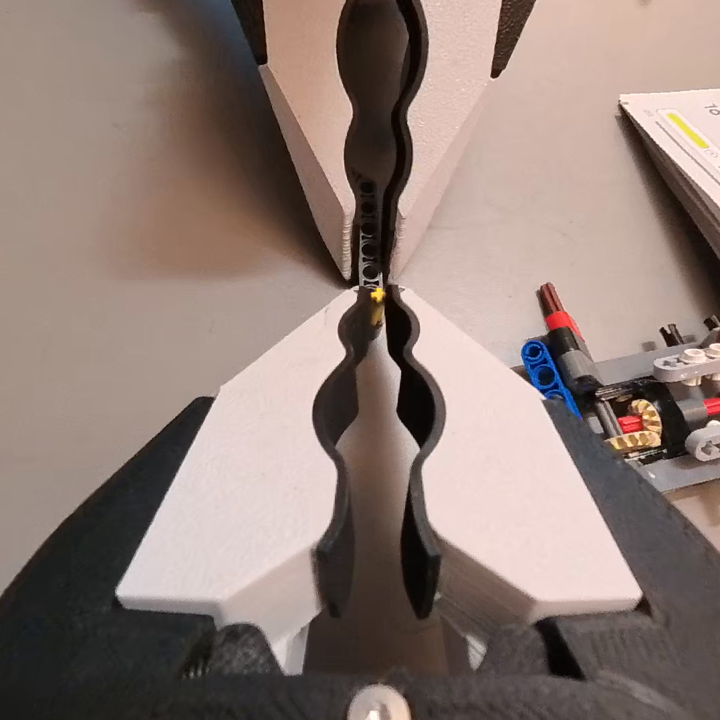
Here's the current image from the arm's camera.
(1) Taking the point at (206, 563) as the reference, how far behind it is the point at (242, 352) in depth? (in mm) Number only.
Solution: 94
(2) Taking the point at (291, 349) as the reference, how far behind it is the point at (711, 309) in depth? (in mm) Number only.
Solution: 75
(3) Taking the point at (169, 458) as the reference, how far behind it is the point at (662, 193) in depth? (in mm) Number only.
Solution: 115
